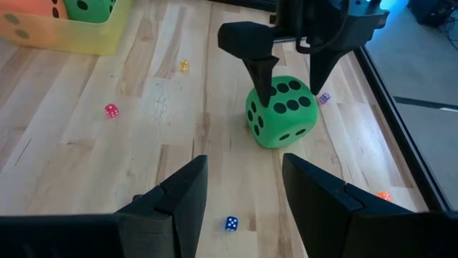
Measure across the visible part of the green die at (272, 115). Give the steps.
True size ≈ 10.1 cm
Edge pixels: (249, 128), (311, 94)
Size in pixels = √((311 - 249)² + (128 - 94)²) = 71 px
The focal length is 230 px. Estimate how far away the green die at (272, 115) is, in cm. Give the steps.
Depth = focal length · true size / size in pixels = 230 · 10.1 / 71 = 32.7 cm
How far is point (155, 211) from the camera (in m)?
0.059
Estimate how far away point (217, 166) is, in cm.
32.6
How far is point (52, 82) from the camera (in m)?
0.353
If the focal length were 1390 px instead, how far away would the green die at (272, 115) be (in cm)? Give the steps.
Depth = focal length · true size / size in pixels = 1390 · 10.1 / 71 = 197.7 cm
